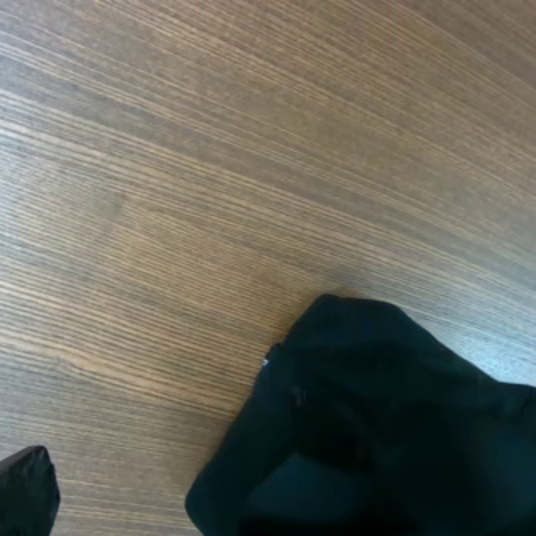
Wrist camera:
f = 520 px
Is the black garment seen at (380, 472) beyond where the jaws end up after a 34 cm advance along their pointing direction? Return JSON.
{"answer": false}
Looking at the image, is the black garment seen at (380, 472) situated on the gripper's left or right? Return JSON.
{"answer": "right"}
